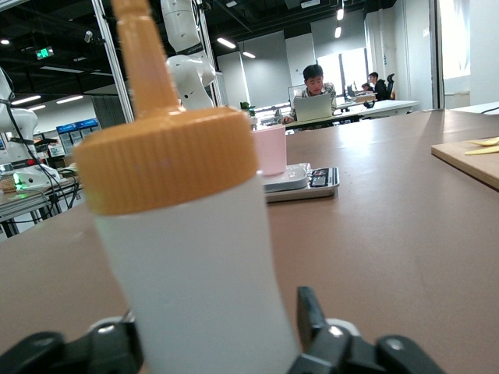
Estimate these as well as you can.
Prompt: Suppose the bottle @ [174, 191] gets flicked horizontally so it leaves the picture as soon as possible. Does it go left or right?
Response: left

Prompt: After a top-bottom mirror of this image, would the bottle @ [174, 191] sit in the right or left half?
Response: left

